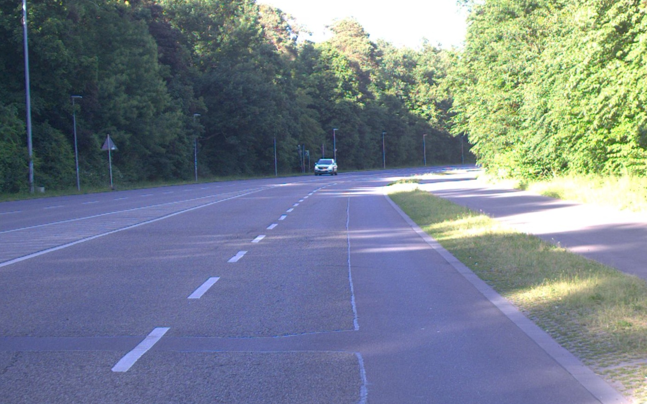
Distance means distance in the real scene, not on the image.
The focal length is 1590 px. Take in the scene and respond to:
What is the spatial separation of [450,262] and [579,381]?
1271cm

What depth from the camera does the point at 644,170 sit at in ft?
172

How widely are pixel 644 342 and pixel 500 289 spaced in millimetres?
5817

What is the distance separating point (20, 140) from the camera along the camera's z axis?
77645 mm

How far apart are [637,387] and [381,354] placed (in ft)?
8.20

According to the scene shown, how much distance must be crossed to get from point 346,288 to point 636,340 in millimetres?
6176

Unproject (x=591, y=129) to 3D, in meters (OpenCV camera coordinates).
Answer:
(9.23, -2.49, 54.56)

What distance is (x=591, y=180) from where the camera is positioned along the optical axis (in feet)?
194

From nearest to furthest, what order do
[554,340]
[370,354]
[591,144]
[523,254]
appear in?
[370,354]
[554,340]
[523,254]
[591,144]

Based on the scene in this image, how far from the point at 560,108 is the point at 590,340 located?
4993 centimetres

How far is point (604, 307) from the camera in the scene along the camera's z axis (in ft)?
53.0

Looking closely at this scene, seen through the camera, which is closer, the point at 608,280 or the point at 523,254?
the point at 608,280

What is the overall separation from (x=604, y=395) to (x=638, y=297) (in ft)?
20.5

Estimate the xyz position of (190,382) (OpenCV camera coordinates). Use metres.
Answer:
(-0.91, 1.24, 11.03)

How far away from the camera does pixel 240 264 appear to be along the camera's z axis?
22.9 m

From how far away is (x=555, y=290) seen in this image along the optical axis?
1831 centimetres

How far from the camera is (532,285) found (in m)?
19.3

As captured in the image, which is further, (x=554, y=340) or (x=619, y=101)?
(x=619, y=101)

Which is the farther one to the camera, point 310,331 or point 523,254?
point 523,254

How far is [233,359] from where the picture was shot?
12.3 m

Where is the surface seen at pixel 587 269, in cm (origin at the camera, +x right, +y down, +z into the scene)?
(349, 89, 2104)

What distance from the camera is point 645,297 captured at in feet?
55.8

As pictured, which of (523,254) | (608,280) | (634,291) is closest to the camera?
(634,291)
